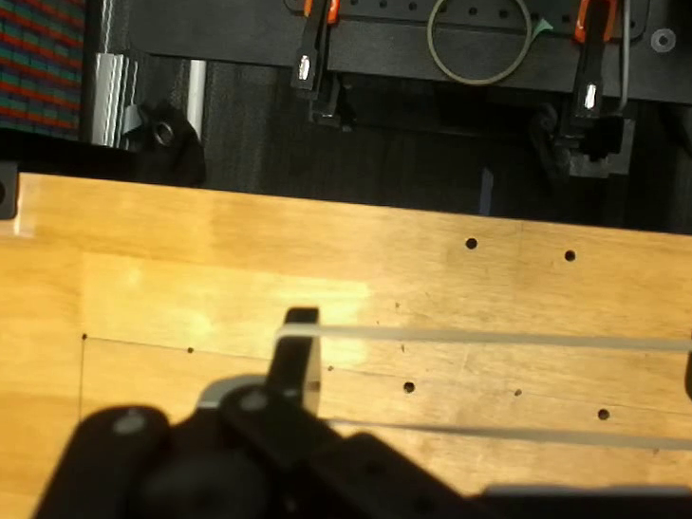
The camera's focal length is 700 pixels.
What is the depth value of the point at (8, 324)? ~664 millimeters
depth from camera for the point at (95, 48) ~1486 millimeters
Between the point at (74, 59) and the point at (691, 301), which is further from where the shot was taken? The point at (74, 59)
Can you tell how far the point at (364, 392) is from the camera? ~598 millimeters
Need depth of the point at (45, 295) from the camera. ~654 millimeters
